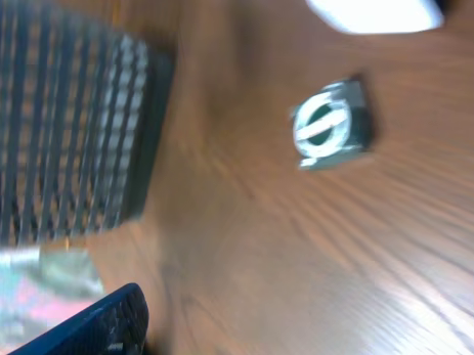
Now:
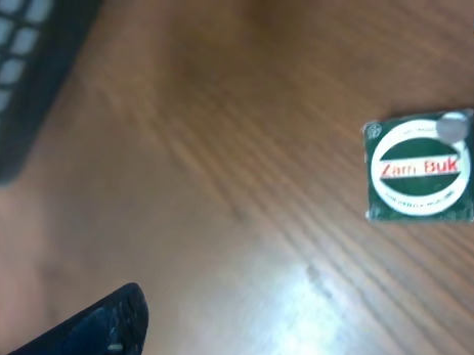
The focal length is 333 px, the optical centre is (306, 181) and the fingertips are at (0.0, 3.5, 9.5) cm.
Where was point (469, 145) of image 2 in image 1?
[348, 100]
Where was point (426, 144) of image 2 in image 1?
[325, 108]
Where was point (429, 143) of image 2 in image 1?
[326, 107]
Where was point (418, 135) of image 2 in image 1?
[319, 105]
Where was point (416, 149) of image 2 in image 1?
[320, 114]
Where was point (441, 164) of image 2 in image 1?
[335, 118]
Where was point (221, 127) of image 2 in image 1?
[236, 139]
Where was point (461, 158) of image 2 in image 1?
[345, 110]
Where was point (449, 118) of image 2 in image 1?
[330, 87]
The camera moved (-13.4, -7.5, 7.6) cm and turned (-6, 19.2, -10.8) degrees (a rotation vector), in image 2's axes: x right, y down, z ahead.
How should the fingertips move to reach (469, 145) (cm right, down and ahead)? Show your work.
In image 1: (348, 100)
Lens distortion: small
With the camera's turn undone = (348, 100) rotated by (6, -19.2, 10.8) degrees = (254, 60)
Disparity in x = 254 - 469 = -215 px
Pixels from centre = 254 - 306 = -52 px
Depth = (focal length * move right - pixels from centre * move ahead) / disparity = (333 * (-13.4) - (-52) * 7.6) / (-215) = (-4462.2 - (-395.2)) / (-215) = -4067 / (-215) = 18.9 cm
Right of the camera = (x - centre x) * depth / focal length = (469 - 306) * 18.9 / 333 = 9.3 cm
Down from the camera = (y - centre y) * depth / focal length = (145 - 181) * 18.9 / 333 = -2.0 cm
From the fingertips = (right, down, depth) - fingertips = (9.3, -2.0, 18.9) - (0.0, 3.5, 9.5) = (9.3, -5.5, 9.4) cm
If I closed now, would that point be between the fingertips? no
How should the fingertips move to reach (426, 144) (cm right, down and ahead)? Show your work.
In image 1: (325, 108)
Lens distortion: small
With the camera's turn undone = (325, 108) rotated by (6, -19.2, 10.8) degrees = (228, 62)
Disparity in x = 228 - 426 = -198 px
Pixels from centre = 228 - 306 = -78 px
Depth = (focal length * move right - pixels from centre * move ahead) / disparity = (333 * (-13.4) - (-78) * 7.6) / (-198) = (-4462.2 - (-592.8)) / (-198) = -3869.4 / (-198) = 19.5 cm
Right of the camera = (x - centre x) * depth / focal length = (426 - 306) * 19.5 / 333 = 7.0 cm
Down from the camera = (y - centre y) * depth / focal length = (144 - 181) * 19.5 / 333 = -2.2 cm
From the fingertips = (right, down, depth) - fingertips = (7.0, -2.2, 19.5) - (0.0, 3.5, 9.5) = (7.0, -5.7, 10.0) cm
If I closed now, would that point be between the fingertips? no
